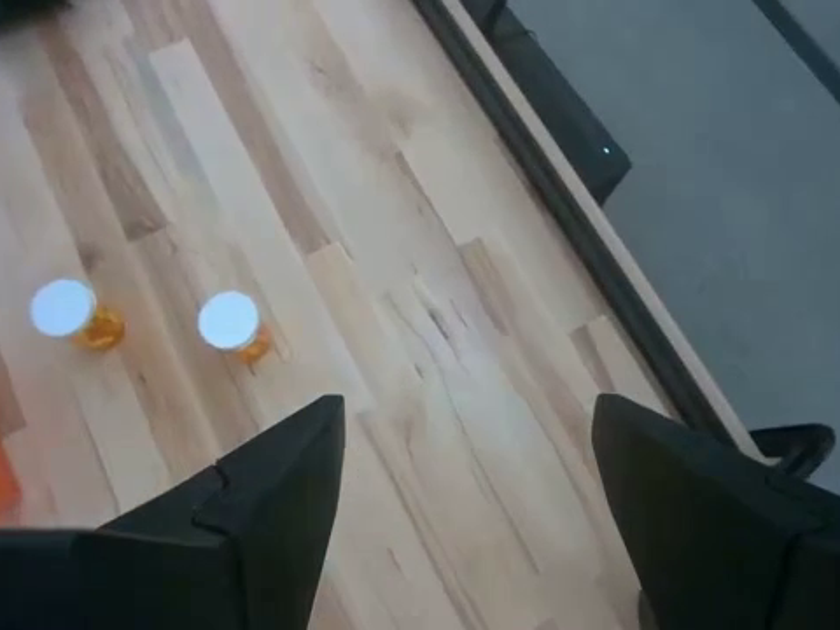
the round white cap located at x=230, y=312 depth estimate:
43cm
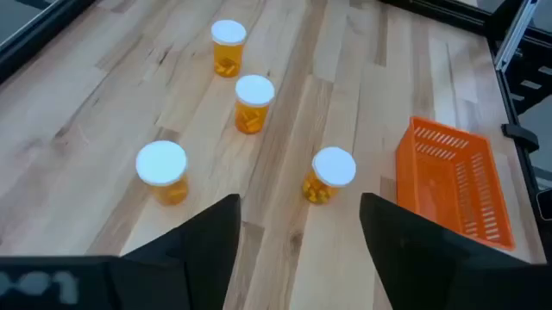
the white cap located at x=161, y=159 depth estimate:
26cm
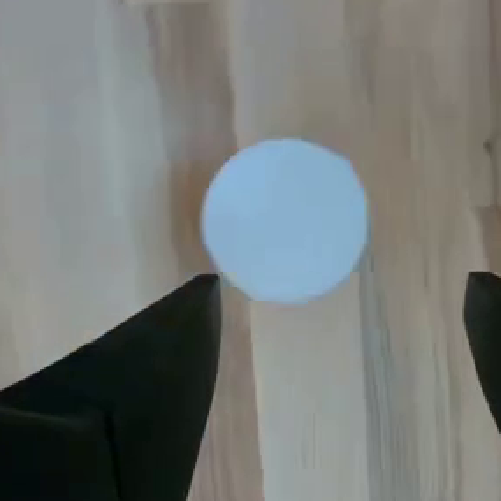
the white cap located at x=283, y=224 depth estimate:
15cm
